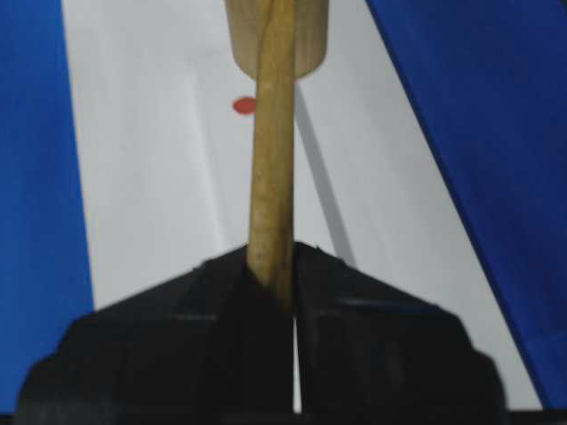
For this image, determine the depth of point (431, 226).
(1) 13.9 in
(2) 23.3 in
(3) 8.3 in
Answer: 1
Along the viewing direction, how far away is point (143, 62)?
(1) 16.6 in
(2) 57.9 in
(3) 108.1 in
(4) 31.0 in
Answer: 1
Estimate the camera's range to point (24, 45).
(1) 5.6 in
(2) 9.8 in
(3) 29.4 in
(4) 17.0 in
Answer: 4
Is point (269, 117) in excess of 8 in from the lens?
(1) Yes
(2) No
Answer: 2
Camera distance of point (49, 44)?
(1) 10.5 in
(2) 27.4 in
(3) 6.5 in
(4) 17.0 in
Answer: 4
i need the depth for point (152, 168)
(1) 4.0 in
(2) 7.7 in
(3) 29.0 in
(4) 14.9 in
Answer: 4
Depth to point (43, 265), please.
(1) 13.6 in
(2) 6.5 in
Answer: 1
